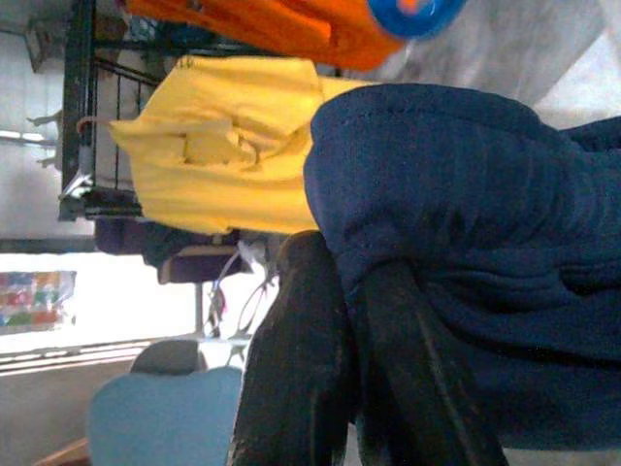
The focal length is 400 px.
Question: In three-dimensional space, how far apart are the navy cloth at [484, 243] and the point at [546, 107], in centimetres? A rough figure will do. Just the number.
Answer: 86

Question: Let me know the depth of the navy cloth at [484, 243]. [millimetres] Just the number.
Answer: 94

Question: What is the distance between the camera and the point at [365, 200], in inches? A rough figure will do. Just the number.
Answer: 3

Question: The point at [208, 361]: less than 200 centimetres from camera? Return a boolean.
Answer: true

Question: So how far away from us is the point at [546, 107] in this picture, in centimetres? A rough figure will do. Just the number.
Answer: 79

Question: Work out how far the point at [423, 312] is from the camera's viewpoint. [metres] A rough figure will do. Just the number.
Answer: 0.06

